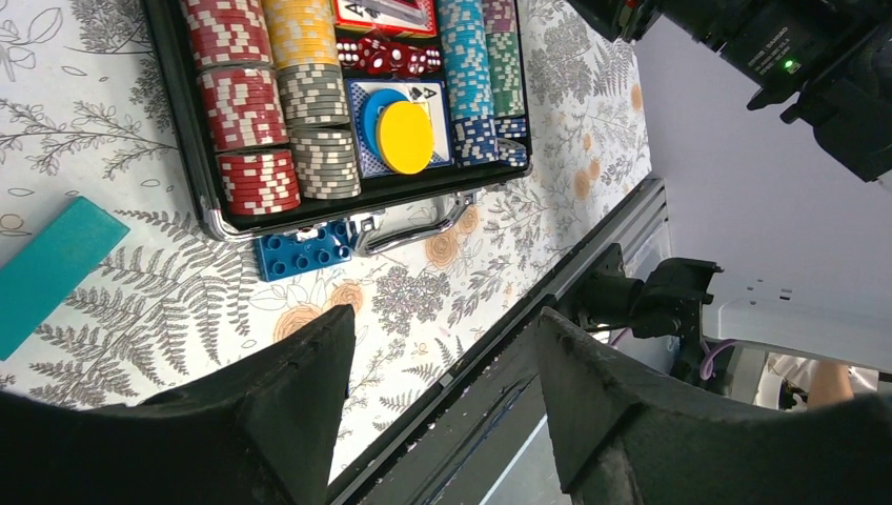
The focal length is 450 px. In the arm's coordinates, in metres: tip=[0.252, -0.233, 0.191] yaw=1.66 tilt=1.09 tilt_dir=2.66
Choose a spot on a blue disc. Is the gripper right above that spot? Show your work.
Blue disc: at (385, 97)
Spot straight below the gripper: (231, 281)
Offset right in the picture ~ 0.088 m
Offset up in the picture ~ 0.123 m
Picture right, in the arm's axes = (cos(yaw), sin(yaw)) = (cos(1.66), sin(1.66)) = (-0.089, 0.996)
Picture up, in the arm's axes = (-sin(yaw), cos(yaw)) = (-0.996, -0.089)
Move = offset right * picture right + offset up * picture up = 0.088 * (-0.089, 0.996) + 0.123 * (-0.996, -0.089) = (-0.130, 0.077) m
Goal = tip + move = (0.252, -0.233) + (-0.130, 0.077) = (0.122, -0.156) m
Distance to move = sqrt((-0.130)**2 + 0.077**2) = 0.151 m
Lined up (within 0.02 m)? 0.151 >= 0.02, so no
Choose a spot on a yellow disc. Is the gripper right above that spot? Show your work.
Yellow disc: at (404, 121)
Spot straight below the gripper: (231, 281)
Offset right in the picture ~ 0.101 m
Offset up in the picture ~ 0.108 m
Picture right, in the arm's axes = (cos(yaw), sin(yaw)) = (cos(1.66), sin(1.66)) = (-0.089, 0.996)
Picture up, in the arm's axes = (-sin(yaw), cos(yaw)) = (-0.996, -0.089)
Move = offset right * picture right + offset up * picture up = 0.101 * (-0.089, 0.996) + 0.108 * (-0.996, -0.089) = (-0.117, 0.091) m
Goal = tip + move = (0.252, -0.233) + (-0.117, 0.091) = (0.135, -0.142) m
Distance to move = sqrt((-0.117)**2 + 0.091**2) = 0.148 m
Lined up (within 0.02 m)? 0.148 >= 0.02, so no
